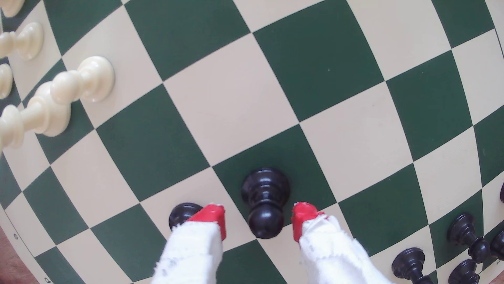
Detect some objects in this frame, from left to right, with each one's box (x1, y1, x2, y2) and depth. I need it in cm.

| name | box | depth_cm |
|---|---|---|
| green and white chessboard | [0, 0, 504, 284] | 11.7 |
| white chess piece | [0, 82, 71, 150] | 9.8 |
| white chess piece | [51, 56, 115, 104] | 10.1 |
| black chess pawn | [169, 202, 203, 229] | 12.4 |
| black chess pawn | [241, 168, 290, 239] | 11.4 |
| black chess pawn | [391, 247, 433, 284] | 13.2 |
| black chess pawn | [447, 212, 490, 263] | 12.8 |

